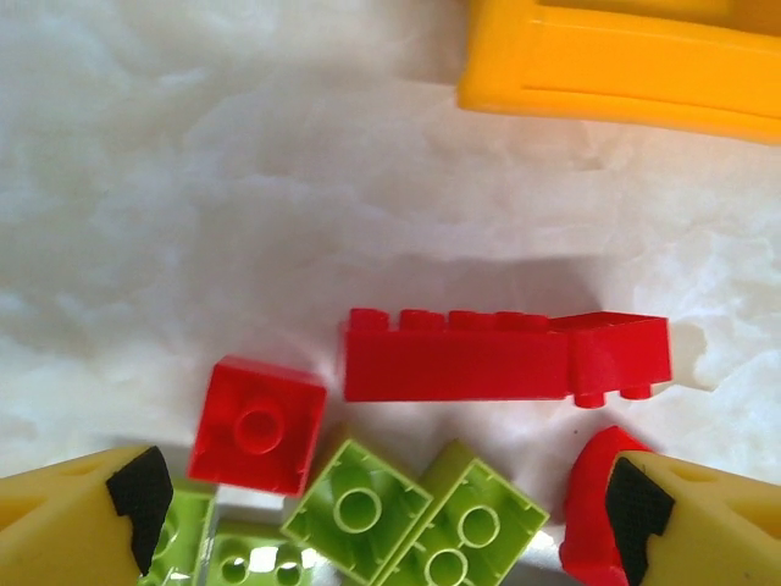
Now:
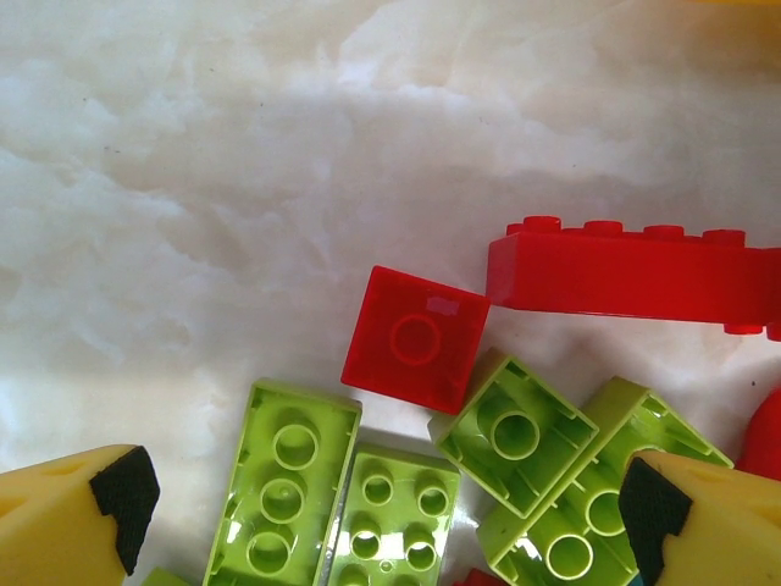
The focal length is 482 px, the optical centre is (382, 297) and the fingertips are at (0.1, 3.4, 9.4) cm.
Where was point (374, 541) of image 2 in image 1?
out of view
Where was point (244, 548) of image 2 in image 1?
out of view
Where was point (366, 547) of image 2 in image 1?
out of view
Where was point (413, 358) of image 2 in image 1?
[257, 448]
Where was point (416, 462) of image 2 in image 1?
[273, 536]
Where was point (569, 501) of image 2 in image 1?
[417, 558]
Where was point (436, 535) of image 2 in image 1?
out of view
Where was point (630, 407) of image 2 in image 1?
[459, 474]
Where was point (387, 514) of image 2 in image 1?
out of view
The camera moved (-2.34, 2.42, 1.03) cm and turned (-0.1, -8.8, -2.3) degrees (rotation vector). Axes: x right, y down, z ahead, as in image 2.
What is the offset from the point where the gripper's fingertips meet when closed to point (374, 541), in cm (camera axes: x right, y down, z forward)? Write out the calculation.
Match in image 1: out of view, so can't triangulate
Depth by eye ≈ 13.8 cm
Right of the camera = (x − centre x) × depth ÷ focal length = (374 − 382) × 13.8 ÷ 482 = -0.2 cm
Down from the camera = (y − centre y) × depth ÷ focal length = (541 − 297) × 13.8 ÷ 482 = 7.0 cm
From the fingertips = (right, down, depth) − fingertips = (-0.2, 7.0, 13.8) − (0.1, 3.4, 9.4) = (-0.3, 3.6, 4.4) cm
Between the fingers? no
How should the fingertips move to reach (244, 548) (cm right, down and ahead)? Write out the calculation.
Match in image 1: out of view, so can't triangulate
Depth by eye ≈ 13.9 cm
Right of the camera = (x − centre x) × depth ÷ focal length = (244 − 382) × 13.9 ÷ 482 = -4.0 cm
Down from the camera = (y − centre y) × depth ÷ focal length = (548 − 297) × 13.9 ÷ 482 = 7.2 cm
From the fingertips = (right, down, depth) − fingertips = (-4.0, 7.2, 13.9) − (0.1, 3.4, 9.4) = (-4.1, 3.8, 4.5) cm
Between the fingers? no
